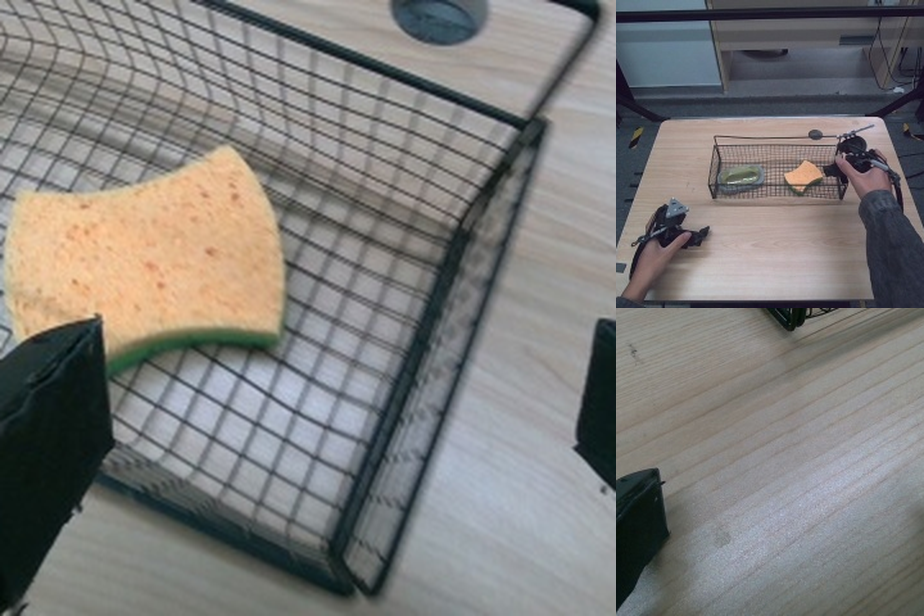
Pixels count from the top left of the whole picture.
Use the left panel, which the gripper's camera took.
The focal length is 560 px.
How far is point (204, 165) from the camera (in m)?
0.214
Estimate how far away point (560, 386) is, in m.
0.217
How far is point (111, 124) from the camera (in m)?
0.252
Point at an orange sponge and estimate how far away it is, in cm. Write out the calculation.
Pixel: (144, 265)
Edge pixels: (6, 289), (281, 238)
Size in the image = sqrt((281 - 6)^2 + (289 - 238)^2) = 280 px
Physical size ≈ 10.0 cm
Depth = focal length * physical size / size in the image = 560 * 10.0 / 280 = 20.0 cm
